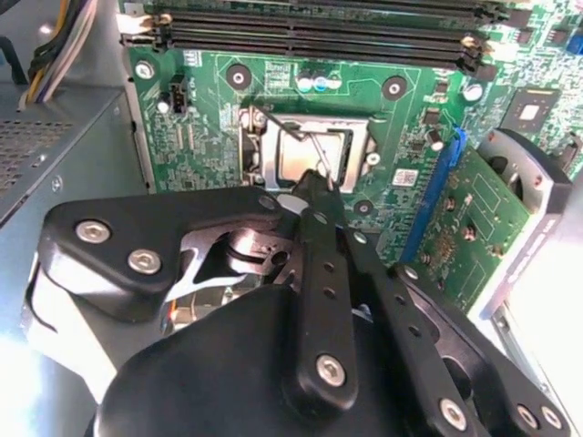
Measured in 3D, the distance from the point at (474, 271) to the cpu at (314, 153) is 10 cm.
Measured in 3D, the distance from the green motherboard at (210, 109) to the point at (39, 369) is 13 cm.
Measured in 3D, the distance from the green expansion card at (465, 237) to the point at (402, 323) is 11 cm.
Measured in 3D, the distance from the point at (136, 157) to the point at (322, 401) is 19 cm.
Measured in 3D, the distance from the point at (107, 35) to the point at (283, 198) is 12 cm.
